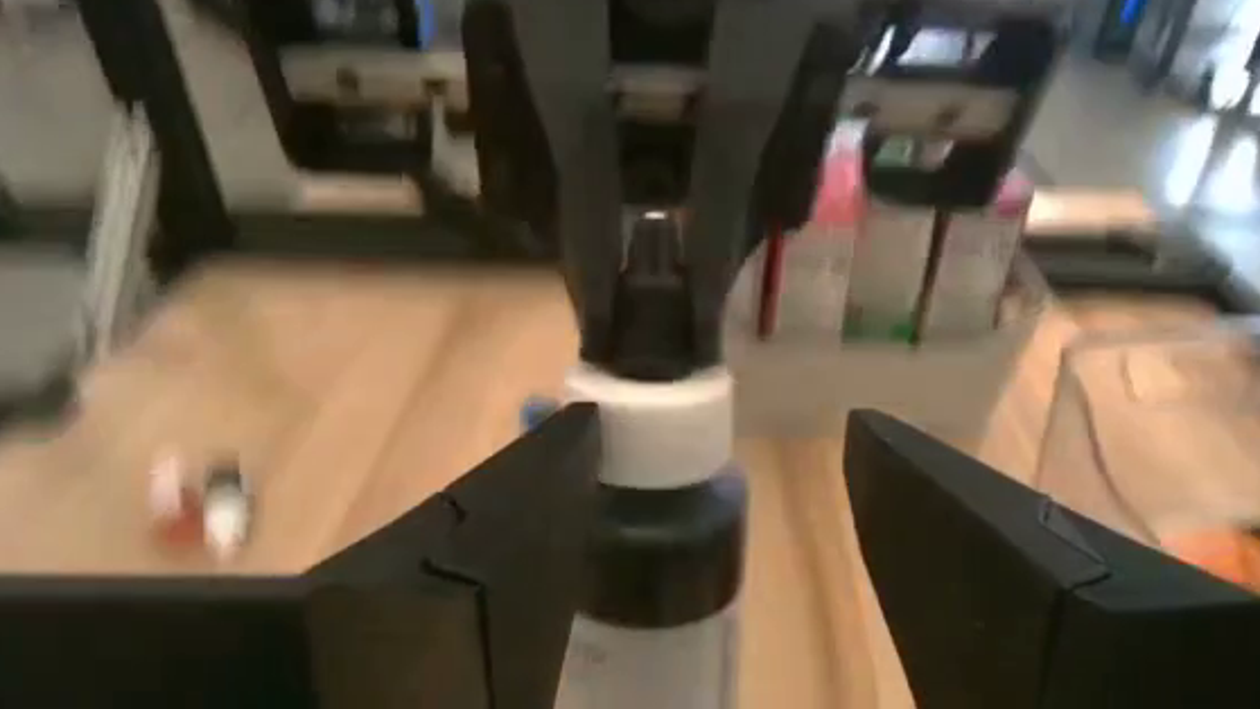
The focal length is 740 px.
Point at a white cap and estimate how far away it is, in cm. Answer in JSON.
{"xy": [665, 418], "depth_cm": 10.9}
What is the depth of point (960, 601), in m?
0.07
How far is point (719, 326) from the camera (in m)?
0.12
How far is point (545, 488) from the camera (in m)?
0.08
